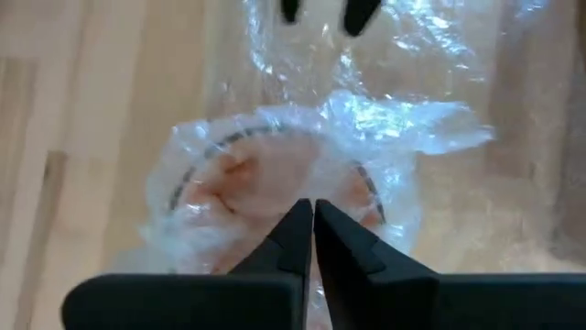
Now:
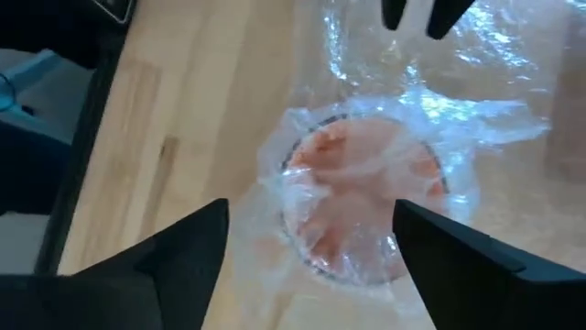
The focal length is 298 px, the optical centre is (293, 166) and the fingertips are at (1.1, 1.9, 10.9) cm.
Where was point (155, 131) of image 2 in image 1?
[34, 148]
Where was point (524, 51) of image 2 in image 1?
[462, 37]
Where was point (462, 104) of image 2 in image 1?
[396, 109]
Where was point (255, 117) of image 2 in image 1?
[163, 123]
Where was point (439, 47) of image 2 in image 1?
[374, 33]
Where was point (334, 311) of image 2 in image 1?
out of view
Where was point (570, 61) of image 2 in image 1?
[507, 48]
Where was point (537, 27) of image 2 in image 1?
[474, 11]
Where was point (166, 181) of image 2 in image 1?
[54, 211]
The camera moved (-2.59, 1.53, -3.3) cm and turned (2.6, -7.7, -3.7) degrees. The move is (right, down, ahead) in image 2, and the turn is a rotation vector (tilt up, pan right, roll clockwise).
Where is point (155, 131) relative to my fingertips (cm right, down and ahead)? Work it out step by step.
In image 1: (34, 148)
Lens distortion: small
With the camera's turn undone = (34, 148) rotated by (-2.6, 7.7, 3.7) degrees = (99, 149)
Shift in x = 99 - 155 = -56 px
Pixels from centre = 99 - 293 = -194 px
Depth = (focal length × move right - pixels from centre × move ahead) / shift = (298 × (-2.59) - (-194) × (-3.3)) / (-56) = (-771.82 - 640.2) / (-56) = -1412.02 / (-56) = 25.2 cm
Right of the camera = (x - centre x) × depth / focal length = (155 - 293) × 25.2 / 298 = -11.7 cm
Down from the camera = (y - centre y) × depth / focal length = (131 - 166) × 25.2 / 298 = -3.0 cm
From the fingertips = (right, down, depth) - fingertips = (-11.7, -3.0, 25.2) - (1.1, 1.9, 10.9) = (-12.8, -4.9, 14.3) cm
Between the fingers? no
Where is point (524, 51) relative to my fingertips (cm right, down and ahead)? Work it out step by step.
In image 1: (462, 37)
Lens distortion: small
With the camera's turn undone = (462, 37) rotated by (-2.6, 7.7, 3.7) degrees = (524, 55)
Shift in y = 55 - 51 = 4 px, too small to triangulate
Depth ≈ 23.5 cm
Right of the camera ≈ 18.5 cm
Down from the camera ≈ -9.1 cm
From the fingertips = (right, down, depth) - fingertips = (18.5, -9.1, 23.5) - (1.1, 1.9, 10.9) = (17.4, -11.0, 12.6) cm
Between the fingers? no
